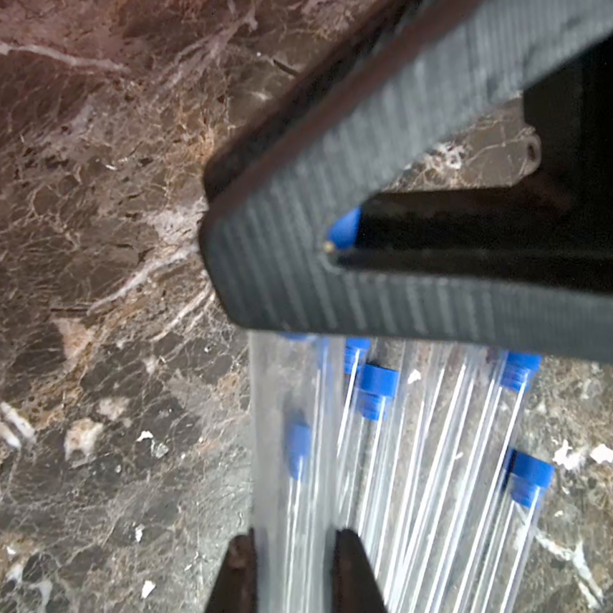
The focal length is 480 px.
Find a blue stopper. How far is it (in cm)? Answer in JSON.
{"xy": [379, 379], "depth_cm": 20.0}
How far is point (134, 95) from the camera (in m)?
0.189
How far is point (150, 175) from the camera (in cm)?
18.9
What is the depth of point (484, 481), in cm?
21.9
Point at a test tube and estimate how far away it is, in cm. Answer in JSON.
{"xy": [518, 501], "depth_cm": 22.4}
